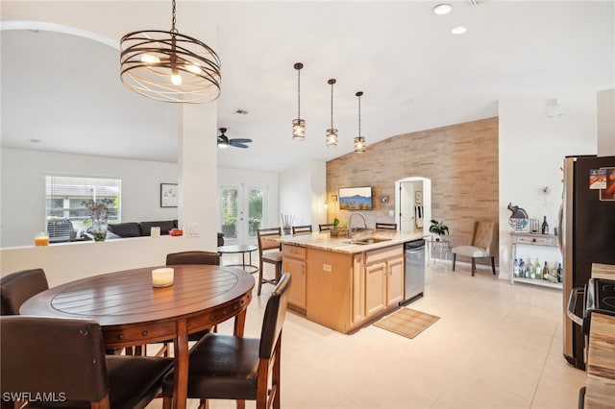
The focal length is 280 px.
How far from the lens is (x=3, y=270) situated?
2107 mm

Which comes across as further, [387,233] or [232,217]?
[232,217]

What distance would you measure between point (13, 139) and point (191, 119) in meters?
4.48

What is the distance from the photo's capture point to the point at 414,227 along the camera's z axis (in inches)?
317

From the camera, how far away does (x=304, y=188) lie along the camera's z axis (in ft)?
27.8

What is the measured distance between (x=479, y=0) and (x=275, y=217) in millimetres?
7645

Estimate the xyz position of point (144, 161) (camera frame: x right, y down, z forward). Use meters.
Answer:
(-4.02, -1.06, 6.94)

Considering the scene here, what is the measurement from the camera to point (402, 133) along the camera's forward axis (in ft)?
22.5

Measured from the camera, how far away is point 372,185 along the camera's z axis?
7535mm

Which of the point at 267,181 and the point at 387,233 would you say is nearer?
the point at 387,233

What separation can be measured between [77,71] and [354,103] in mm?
3894

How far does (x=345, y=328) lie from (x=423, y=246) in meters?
1.78

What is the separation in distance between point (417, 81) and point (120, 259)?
4.52m

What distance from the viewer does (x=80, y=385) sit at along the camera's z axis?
987 mm

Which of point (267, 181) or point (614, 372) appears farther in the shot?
point (267, 181)

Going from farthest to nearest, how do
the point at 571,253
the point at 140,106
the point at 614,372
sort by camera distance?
1. the point at 140,106
2. the point at 571,253
3. the point at 614,372

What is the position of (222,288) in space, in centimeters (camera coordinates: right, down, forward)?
(-49, 48, 161)

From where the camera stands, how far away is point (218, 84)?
5.79 ft

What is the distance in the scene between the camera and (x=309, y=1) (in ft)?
8.59

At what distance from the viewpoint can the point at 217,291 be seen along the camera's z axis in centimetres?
156

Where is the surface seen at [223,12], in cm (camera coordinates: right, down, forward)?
(-81, -186, 271)

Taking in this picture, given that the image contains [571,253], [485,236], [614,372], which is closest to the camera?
[614,372]

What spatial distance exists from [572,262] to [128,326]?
3.21 meters
